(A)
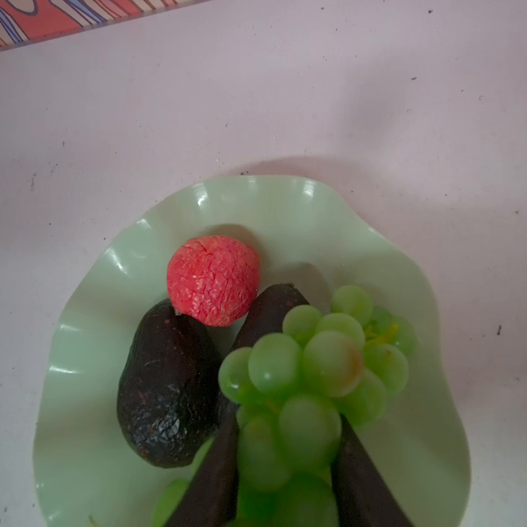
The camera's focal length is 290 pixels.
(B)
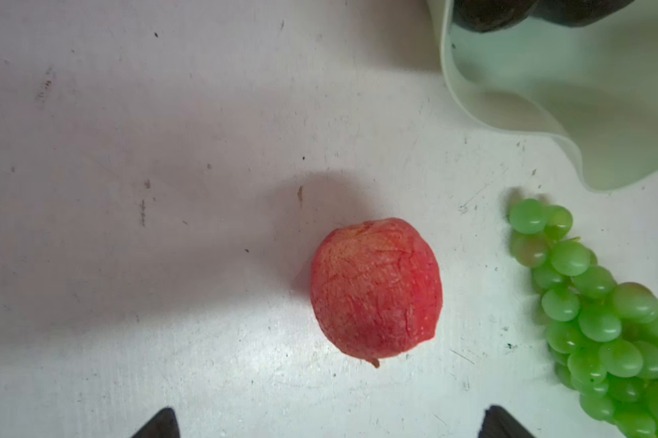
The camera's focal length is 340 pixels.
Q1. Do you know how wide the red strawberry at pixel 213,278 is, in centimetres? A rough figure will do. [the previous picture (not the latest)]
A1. 5

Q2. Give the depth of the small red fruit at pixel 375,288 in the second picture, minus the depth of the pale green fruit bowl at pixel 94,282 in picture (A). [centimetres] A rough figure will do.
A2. -7

